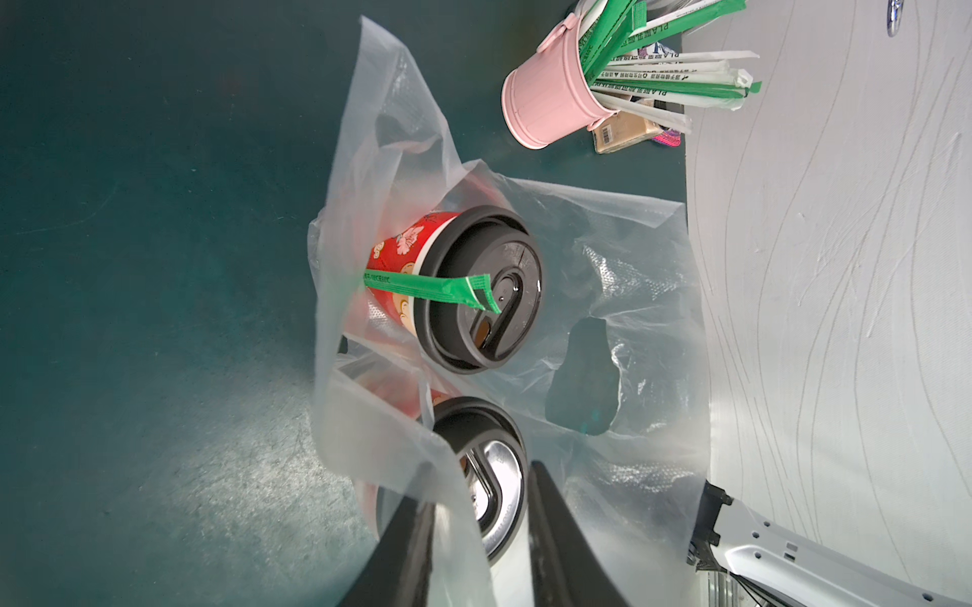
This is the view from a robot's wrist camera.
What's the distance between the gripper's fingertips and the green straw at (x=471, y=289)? Roughly 0.069 m.
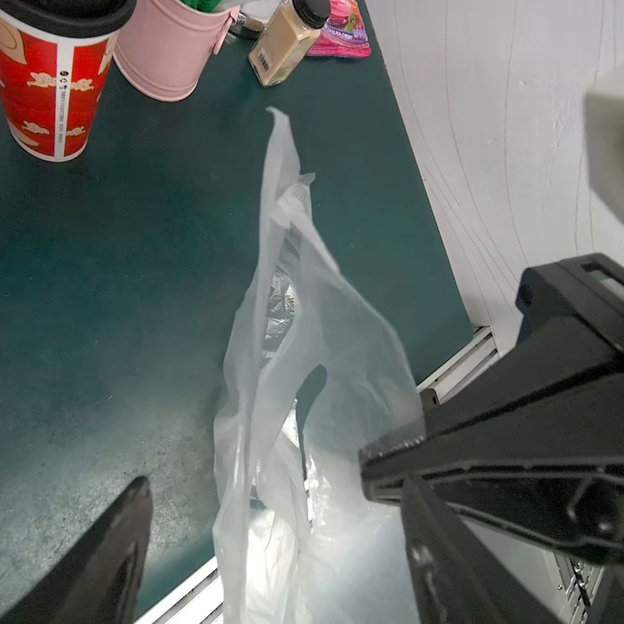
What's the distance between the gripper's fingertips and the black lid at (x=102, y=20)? Roughly 0.228 m.
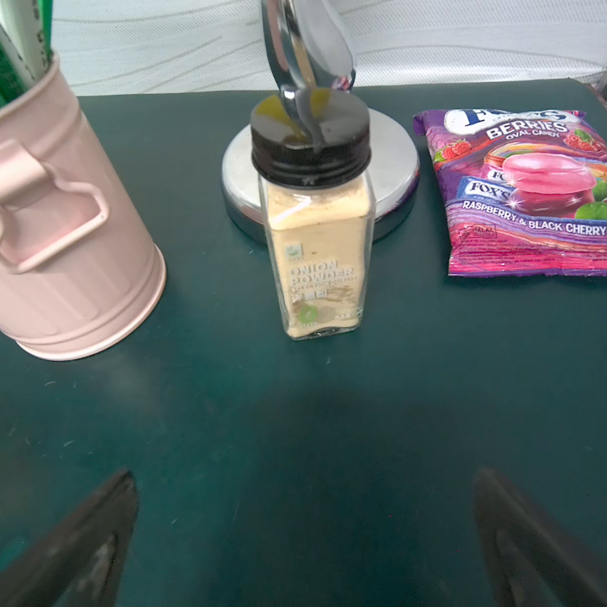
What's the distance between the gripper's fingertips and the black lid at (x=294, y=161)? Roughly 0.104 m.
